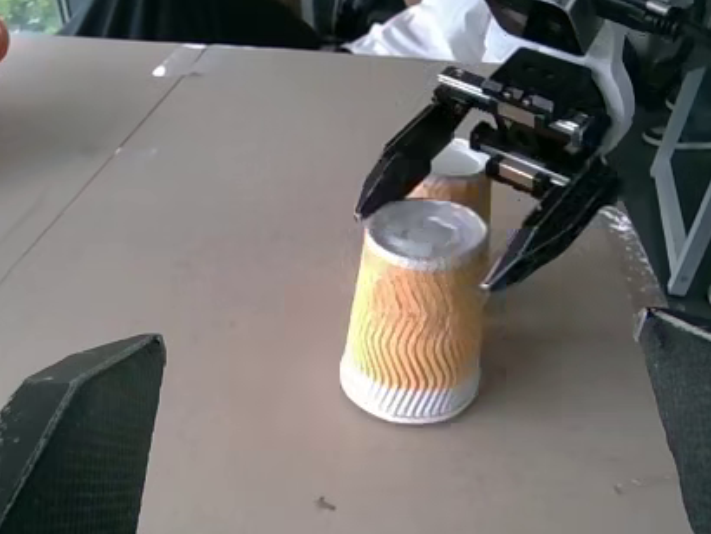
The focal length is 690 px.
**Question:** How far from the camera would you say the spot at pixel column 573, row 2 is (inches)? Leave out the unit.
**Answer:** 10.6

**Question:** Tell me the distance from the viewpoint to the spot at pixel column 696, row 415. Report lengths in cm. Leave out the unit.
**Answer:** 8.7

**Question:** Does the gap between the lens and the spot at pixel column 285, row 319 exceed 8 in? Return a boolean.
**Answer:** true

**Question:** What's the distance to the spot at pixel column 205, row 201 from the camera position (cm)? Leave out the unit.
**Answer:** 48.2

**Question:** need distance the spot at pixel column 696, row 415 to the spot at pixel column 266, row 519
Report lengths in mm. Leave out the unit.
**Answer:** 210

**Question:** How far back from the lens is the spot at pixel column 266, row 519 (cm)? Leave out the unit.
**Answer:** 26.4

